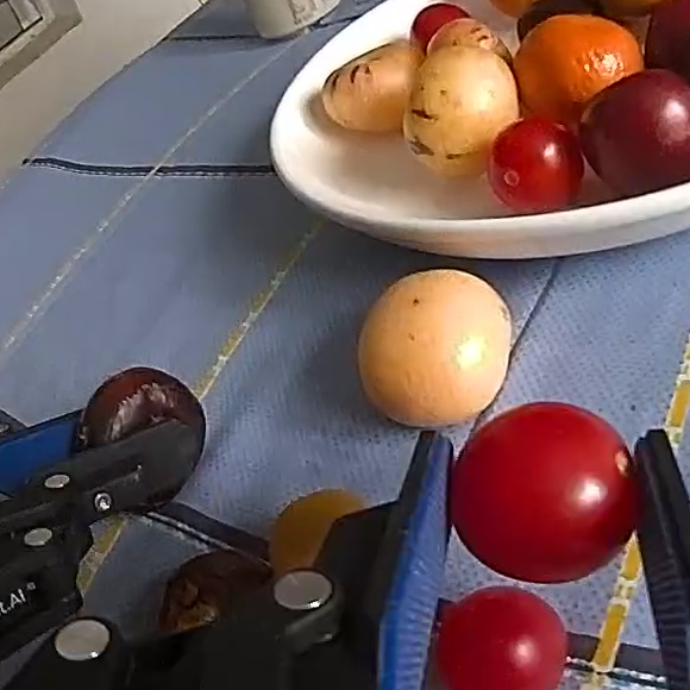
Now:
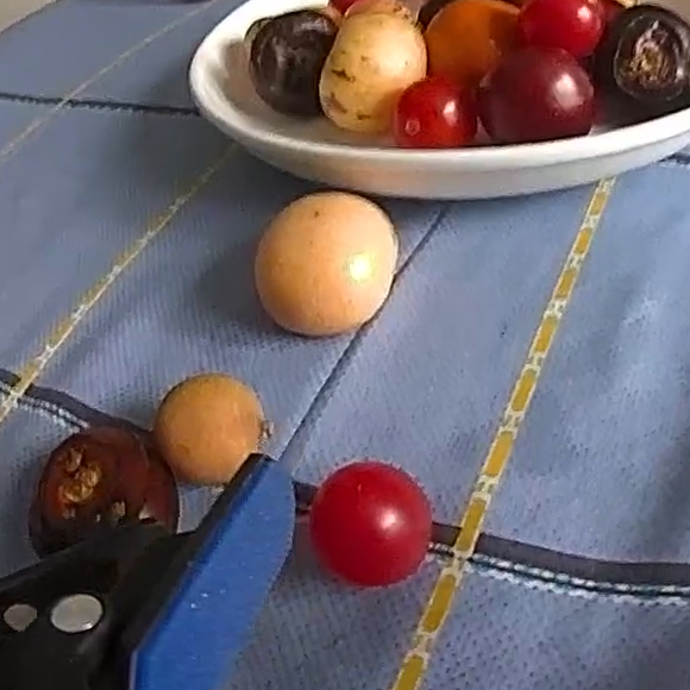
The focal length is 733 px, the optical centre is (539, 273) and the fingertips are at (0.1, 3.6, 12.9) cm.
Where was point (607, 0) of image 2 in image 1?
out of view
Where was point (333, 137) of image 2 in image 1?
[428, 204]
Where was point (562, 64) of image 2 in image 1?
[668, 90]
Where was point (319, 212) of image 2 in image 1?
[418, 299]
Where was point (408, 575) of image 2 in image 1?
out of view
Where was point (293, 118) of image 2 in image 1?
[382, 184]
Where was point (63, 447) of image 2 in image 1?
[180, 575]
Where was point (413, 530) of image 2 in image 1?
[547, 654]
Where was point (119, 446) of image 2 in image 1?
[235, 577]
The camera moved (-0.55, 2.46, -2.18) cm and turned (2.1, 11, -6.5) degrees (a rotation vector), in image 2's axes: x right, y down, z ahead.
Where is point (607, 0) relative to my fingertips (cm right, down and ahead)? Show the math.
In image 1: out of view, so can't triangulate
Depth ≈ 27.9 cm
Right of the camera ≈ 2.7 cm
Down from the camera ≈ -11.0 cm
Offset = (right, down, depth) - fingertips = (2.7, -11.0, 27.9) - (0.1, 3.6, 12.9) = (2.6, -14.6, 15.0) cm
Would the fingertips close on that exact spot? no
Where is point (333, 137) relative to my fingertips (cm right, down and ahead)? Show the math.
In image 1: (428, 204)
Lens distortion: too large to triangulate
Depth ≈ 27.2 cm
Right of the camera ≈ -7.9 cm
Down from the camera ≈ -5.3 cm
Offset = (right, down, depth) - fingertips = (-7.9, -5.3, 27.2) - (0.1, 3.6, 12.9) = (-8.0, -8.9, 14.3) cm
Would the fingertips close on that exact spot? no
